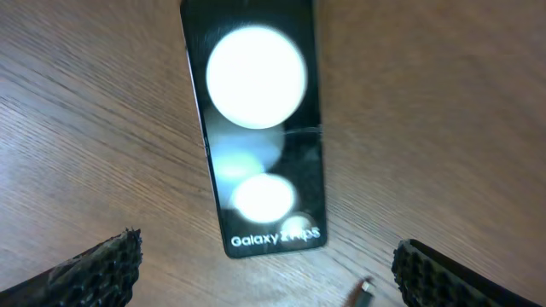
The z-distance from the camera to the point at x=163, y=179 is 0.177 metres.
The point at x=518, y=240 lies at a distance from the point at x=388, y=239 of about 0.099 metres.
Of the point at x=53, y=61 and the point at x=295, y=292, nearest the camera position is the point at x=53, y=61.
Relative to the camera, the point at x=388, y=239 sits at a depth of 0.197 metres.
Taking depth into account, the point at x=295, y=292 and the point at x=53, y=61 are 0.216 metres apart.
